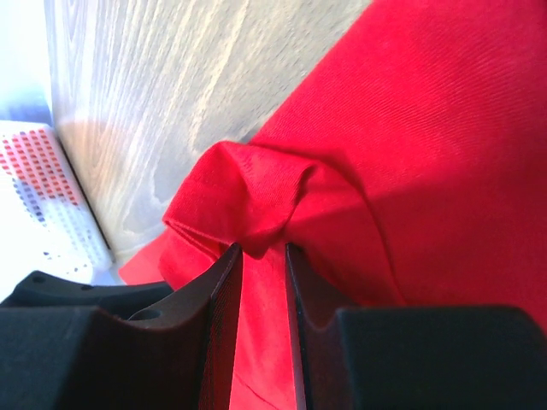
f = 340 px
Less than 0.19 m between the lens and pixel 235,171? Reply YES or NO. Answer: YES
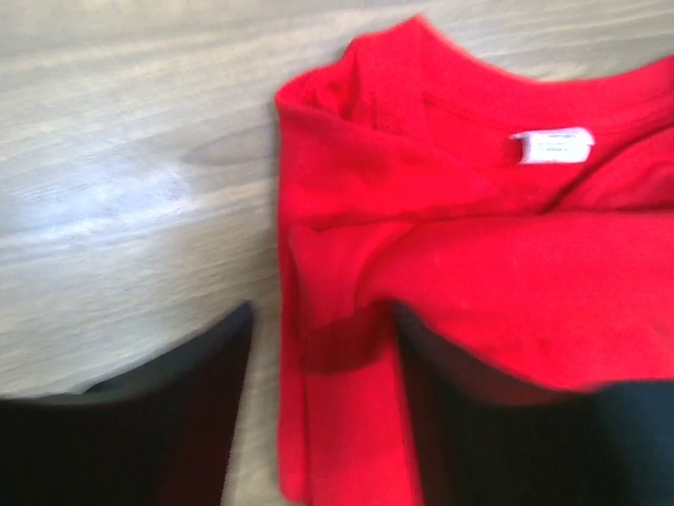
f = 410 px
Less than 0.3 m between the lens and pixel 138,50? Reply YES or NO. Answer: YES
